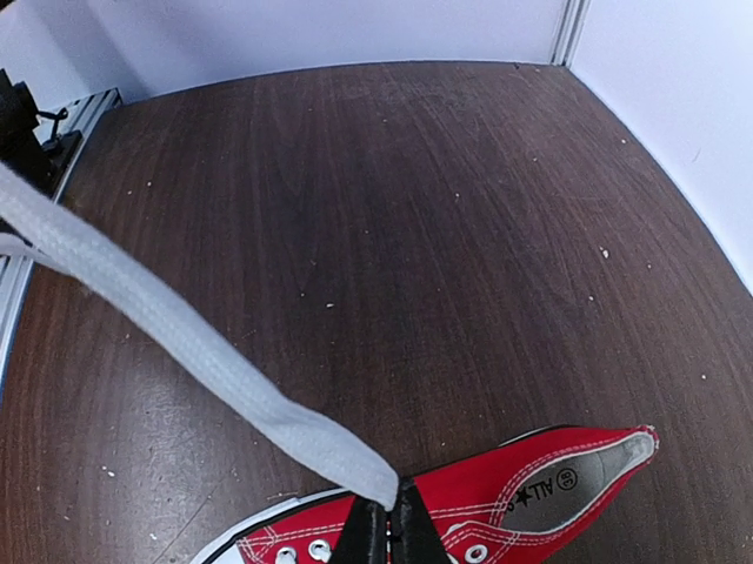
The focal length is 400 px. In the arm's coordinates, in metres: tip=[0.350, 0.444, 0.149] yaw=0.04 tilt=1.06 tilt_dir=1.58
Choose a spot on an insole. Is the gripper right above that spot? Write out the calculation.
Insole: pixel (562, 488)
Going straight down, the gripper lands at: (377, 517)
Offset right in the image ≈ 0.102 m
Offset up in the image ≈ 0.007 m
Image right, in the arm's axes = (cos(yaw), sin(yaw)) = (cos(0.04), sin(0.04)) = (0.999, 0.040)
Image up, in the arm's axes = (-sin(yaw), cos(yaw)) = (-0.040, 0.999)
Move = offset right × image right + offset up × image up = 0.102 × (0.999, 0.040) + 0.007 × (-0.040, 0.999) = (0.102, 0.011) m
Goal = tip + move = (0.350, 0.444) + (0.102, 0.011) = (0.452, 0.455) m
Distance to move = √(0.102² + 0.011²) = 0.103 m
Lined up (within 0.02 m)? 0.103 ≥ 0.02, so no
